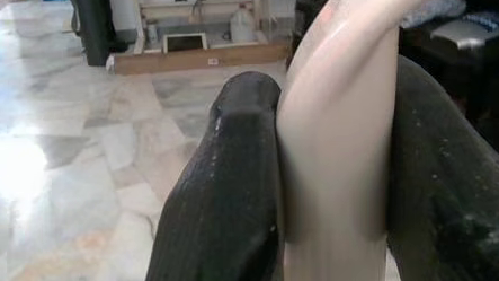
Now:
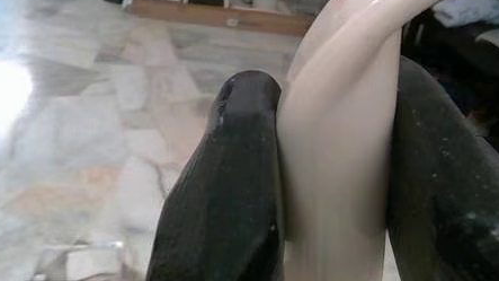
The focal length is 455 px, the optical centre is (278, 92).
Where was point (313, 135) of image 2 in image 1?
moved
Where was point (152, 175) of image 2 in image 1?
[144, 227]
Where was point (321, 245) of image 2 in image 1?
moved
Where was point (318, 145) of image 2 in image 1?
moved
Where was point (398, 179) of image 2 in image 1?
on the gripper
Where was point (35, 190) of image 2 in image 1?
[35, 264]
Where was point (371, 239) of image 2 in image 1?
on the gripper
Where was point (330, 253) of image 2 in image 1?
moved
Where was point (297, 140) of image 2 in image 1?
moved
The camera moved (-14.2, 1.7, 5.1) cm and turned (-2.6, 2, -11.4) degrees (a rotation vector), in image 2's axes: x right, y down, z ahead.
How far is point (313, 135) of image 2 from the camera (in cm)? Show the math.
In image 1: it moved, so can't triangulate
Depth by eye ≈ 6.9 cm
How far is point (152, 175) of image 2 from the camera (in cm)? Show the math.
In image 1: (144, 227)
Lens distortion: small
Corrected for the turn = (144, 227) rotated by (2.6, -2, 11.4) degrees = (106, 176)
Parallax in x = 106 - 152 = -46 px
Pixels from centre = 106 - 278 = -172 px
Depth = (focal length · move right - pixels from centre · move ahead) / parallax = (455 · (-14.2) - (-172) · 5.1) / (-46) = (-6461 - (-877.2)) / (-46) = -5583.8 / (-46) = 121.4 cm
